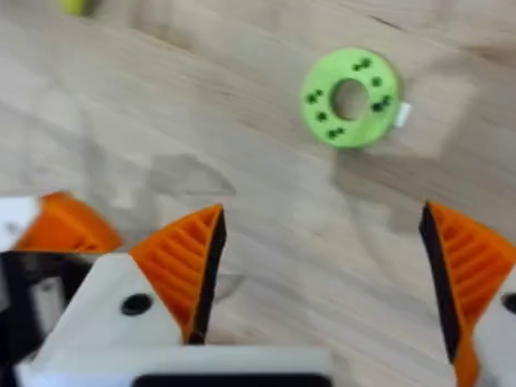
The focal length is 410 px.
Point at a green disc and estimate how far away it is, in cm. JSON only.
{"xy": [357, 65], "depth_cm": 36.1}
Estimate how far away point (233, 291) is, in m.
0.470
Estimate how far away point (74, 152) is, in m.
0.480
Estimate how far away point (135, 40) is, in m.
0.430
